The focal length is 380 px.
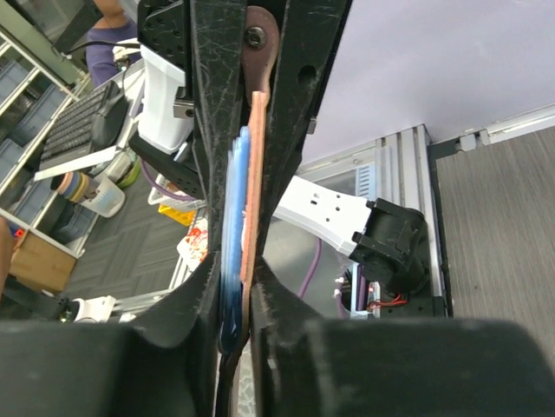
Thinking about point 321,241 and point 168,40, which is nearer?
point 168,40

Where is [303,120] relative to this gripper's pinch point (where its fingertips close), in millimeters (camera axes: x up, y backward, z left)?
(55, -5, -28)

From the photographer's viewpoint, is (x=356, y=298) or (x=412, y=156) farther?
(x=412, y=156)

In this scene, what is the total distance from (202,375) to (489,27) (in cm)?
65.1

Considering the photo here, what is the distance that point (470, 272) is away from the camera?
1.679 feet

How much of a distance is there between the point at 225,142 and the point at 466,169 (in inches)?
21.96

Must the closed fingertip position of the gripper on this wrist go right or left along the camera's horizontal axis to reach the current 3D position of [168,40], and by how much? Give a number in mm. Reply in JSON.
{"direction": "left", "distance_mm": 62}

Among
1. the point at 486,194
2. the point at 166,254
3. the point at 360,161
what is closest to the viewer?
the point at 486,194

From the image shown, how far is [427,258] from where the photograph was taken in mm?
550

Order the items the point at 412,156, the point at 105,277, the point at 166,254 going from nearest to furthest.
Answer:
the point at 412,156 → the point at 166,254 → the point at 105,277

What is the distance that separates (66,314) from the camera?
87.4 cm

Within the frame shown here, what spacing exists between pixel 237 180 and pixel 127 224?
11.041 ft

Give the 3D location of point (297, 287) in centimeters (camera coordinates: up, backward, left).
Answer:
(-13.7, -65.9, -3.4)

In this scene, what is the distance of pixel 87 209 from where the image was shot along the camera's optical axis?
3672 mm

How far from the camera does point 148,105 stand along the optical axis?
384 mm

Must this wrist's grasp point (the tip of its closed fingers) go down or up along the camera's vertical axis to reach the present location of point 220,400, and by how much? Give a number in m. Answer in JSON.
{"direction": "down", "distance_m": 0.036}

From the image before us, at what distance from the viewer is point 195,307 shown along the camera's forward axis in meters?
0.09

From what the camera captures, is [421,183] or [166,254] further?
[166,254]

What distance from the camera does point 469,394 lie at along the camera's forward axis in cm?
3.1

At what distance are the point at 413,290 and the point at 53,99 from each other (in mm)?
4294

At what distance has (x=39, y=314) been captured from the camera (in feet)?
2.84

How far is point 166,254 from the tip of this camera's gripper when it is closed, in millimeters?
2517

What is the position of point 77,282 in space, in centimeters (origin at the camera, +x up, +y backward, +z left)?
(-65.0, -311.3, 175.1)

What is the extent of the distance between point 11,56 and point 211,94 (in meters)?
4.46

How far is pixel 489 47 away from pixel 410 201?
25.3cm

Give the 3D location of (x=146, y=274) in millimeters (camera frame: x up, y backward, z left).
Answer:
(-462, -2529, 909)

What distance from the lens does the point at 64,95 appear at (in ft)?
12.60
